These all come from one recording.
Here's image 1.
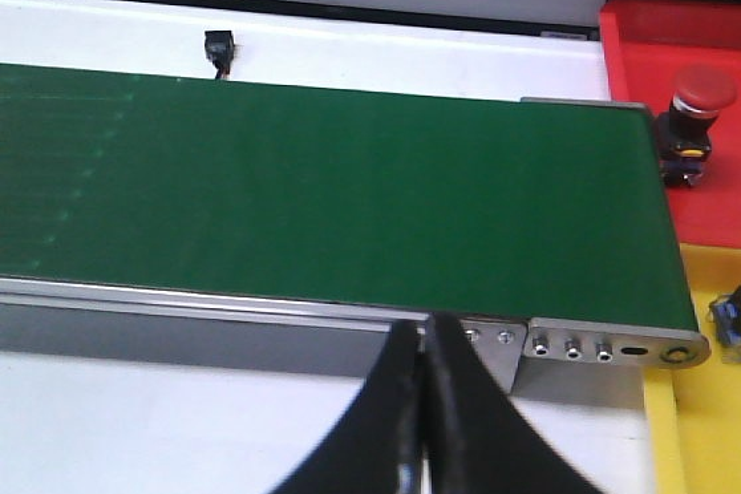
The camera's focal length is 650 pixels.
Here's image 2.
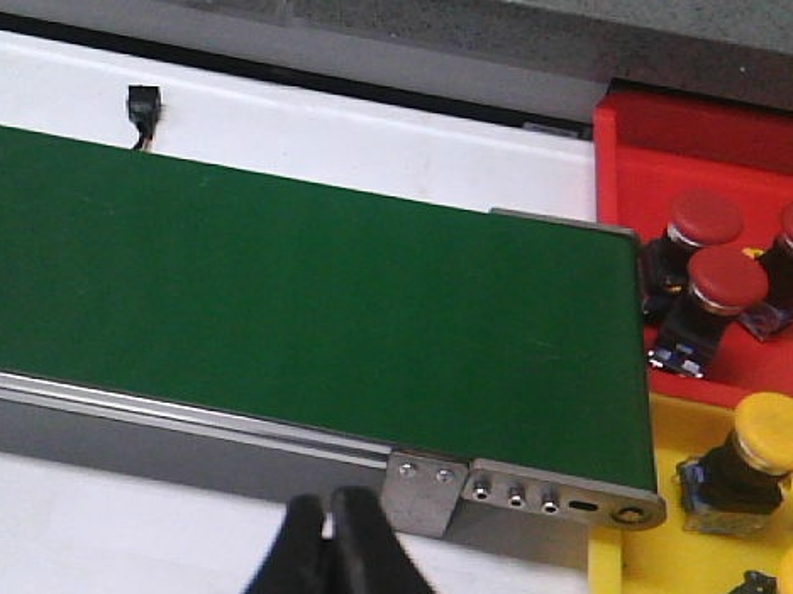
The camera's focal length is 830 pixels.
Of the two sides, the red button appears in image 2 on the right.
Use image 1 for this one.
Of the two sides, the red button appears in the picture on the right.
